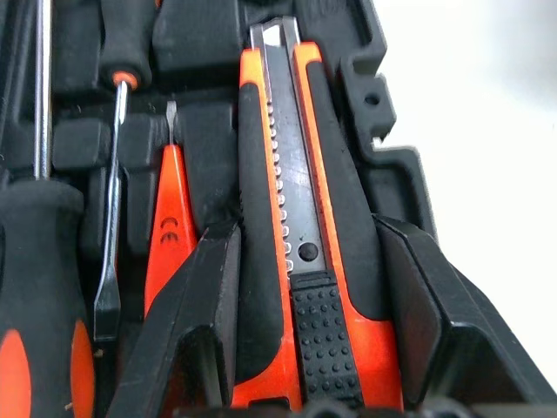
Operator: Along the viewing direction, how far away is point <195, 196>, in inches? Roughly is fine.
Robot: 4
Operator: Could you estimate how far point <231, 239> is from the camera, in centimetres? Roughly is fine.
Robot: 9
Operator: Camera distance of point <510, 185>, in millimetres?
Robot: 129
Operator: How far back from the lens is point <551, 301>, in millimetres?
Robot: 114
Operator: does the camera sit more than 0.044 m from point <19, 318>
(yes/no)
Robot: Yes.
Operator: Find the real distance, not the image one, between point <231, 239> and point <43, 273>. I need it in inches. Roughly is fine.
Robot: 2
